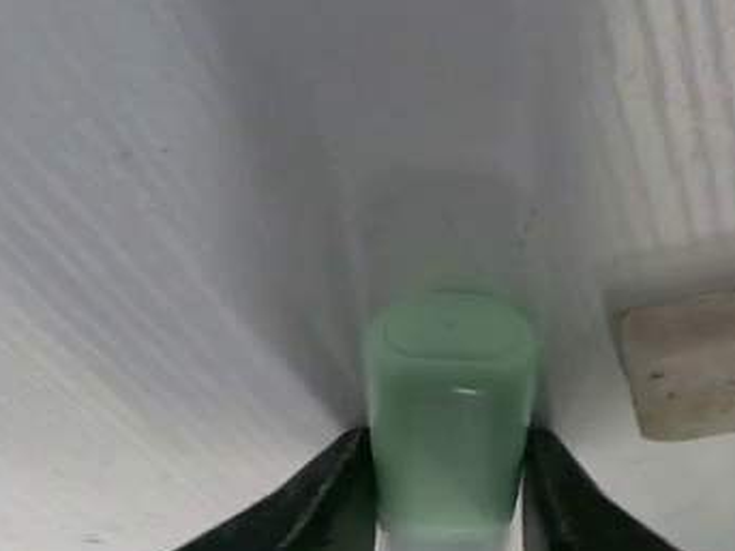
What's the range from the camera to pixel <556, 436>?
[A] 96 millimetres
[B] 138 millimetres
[B]

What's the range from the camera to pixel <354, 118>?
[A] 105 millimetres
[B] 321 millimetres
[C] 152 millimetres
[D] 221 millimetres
[A]

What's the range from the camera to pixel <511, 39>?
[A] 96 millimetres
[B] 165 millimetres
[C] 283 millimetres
[A]

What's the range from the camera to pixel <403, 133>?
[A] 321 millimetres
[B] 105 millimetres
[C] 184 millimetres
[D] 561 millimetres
[B]

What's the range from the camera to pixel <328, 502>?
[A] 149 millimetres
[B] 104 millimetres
[B]

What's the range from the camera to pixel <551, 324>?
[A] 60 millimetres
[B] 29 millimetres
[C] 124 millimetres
[C]

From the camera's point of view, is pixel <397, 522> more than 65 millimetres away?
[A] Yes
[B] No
[A]

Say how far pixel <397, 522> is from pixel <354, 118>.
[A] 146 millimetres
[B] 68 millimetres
[B]

